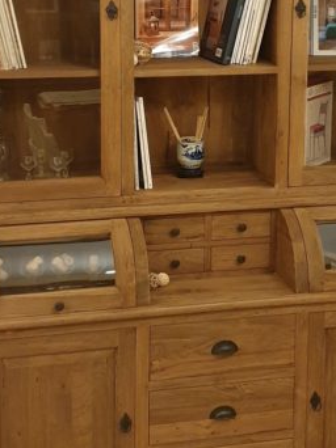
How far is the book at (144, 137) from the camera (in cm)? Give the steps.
Endpoints: (138, 97), (147, 190)
Real size ≈ 26.1 cm
Apparent size = √((147 - 138)² + (190 - 97)²) = 93 px
Focal length ≈ 1090 px
Distance = focal length · real size / apparent size = 1090 · 26.1 / 93 = 305.9 cm
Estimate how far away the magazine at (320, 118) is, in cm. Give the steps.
Endpoints: (319, 83), (318, 165)
Real size ≈ 23.9 cm
Apparent size = √((319 - 318)² + (165 - 83)²) = 82 px
Distance = focal length · real size / apparent size = 1090 · 23.9 / 82 = 317.7 cm
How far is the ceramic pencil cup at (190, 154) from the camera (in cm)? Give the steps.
Endpoints: (190, 136), (190, 177)
Real size ≈ 12.0 cm
Apparent size = 177 - 136 = 41 px
Distance = focal length · real size / apparent size = 1090 · 12.0 / 41 = 319.0 cm
